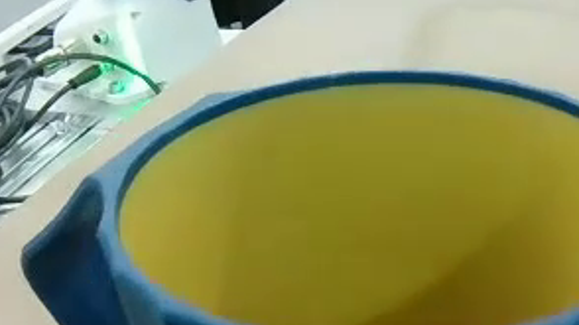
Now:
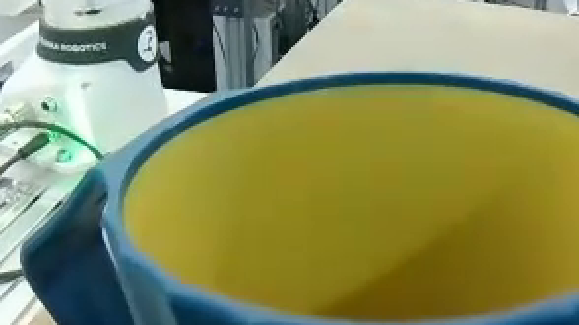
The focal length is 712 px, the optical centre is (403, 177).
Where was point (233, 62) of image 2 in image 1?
hidden
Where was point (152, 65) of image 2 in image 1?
out of view
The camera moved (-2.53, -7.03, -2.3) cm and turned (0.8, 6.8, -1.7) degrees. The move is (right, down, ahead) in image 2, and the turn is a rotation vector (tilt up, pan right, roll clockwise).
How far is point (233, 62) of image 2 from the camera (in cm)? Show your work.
In image 1: hidden, so can't triangulate
Depth by eye ≈ 199.0 cm
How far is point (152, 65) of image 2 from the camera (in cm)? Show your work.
In image 1: out of view, so can't triangulate
Depth by eye ≈ 69.8 cm
